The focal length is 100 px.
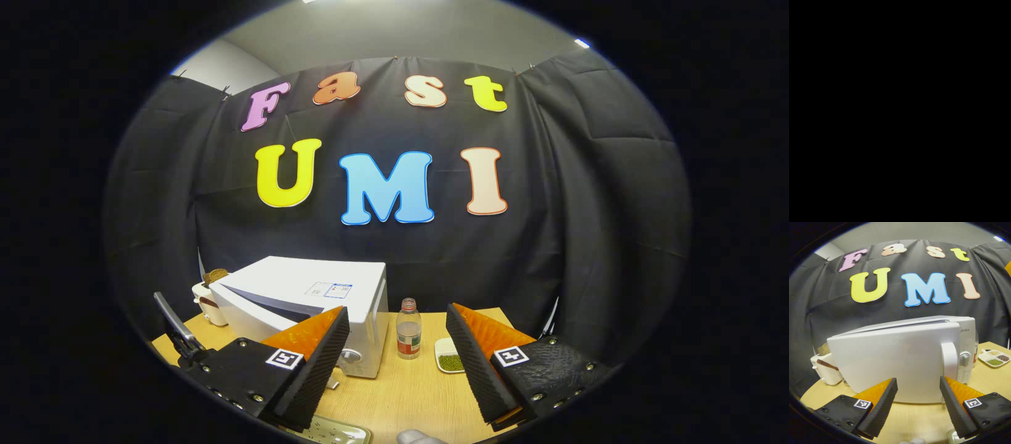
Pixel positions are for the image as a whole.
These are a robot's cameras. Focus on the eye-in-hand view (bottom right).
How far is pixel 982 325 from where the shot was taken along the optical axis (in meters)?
0.639

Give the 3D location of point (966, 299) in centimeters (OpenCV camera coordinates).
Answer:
(55.6, -33.8, 65.4)

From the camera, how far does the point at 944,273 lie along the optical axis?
66.4 centimetres

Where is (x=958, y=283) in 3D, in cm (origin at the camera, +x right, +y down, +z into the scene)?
(48.7, -50.9, 65.7)

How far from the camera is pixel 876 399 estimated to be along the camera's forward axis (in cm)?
8.3

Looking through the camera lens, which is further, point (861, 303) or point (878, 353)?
point (861, 303)

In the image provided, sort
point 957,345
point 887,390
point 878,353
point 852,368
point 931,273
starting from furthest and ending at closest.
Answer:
1. point 931,273
2. point 852,368
3. point 878,353
4. point 957,345
5. point 887,390

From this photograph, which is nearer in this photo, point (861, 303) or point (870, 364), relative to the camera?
point (870, 364)

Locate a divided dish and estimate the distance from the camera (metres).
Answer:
[994,357], 0.339 metres

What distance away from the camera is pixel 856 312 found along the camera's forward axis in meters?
0.694

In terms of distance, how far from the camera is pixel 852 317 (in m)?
0.693

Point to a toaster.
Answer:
(823, 370)

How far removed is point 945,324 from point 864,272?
2.953ft

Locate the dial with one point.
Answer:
[964,358]

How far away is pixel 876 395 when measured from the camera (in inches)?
3.65

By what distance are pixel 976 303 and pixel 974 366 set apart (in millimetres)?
644

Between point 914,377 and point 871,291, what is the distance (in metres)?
0.736

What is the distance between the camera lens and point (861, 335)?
20.8cm

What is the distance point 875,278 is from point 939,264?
60.1 centimetres

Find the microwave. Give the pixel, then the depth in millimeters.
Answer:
(905, 361), 192 millimeters

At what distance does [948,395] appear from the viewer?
0.081 metres
